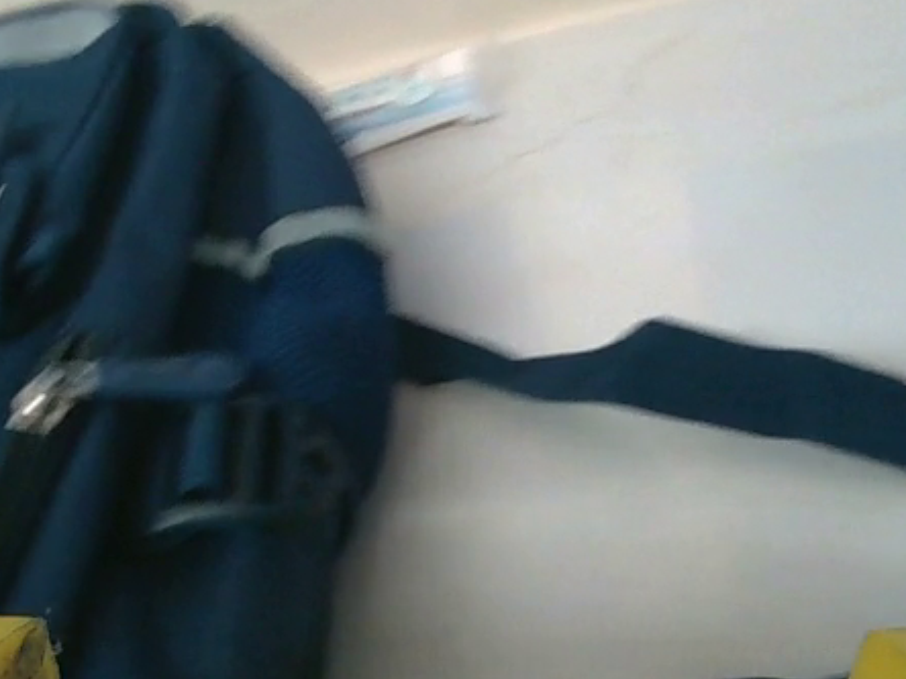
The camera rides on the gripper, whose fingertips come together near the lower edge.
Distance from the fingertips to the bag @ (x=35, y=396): 4.1 in.
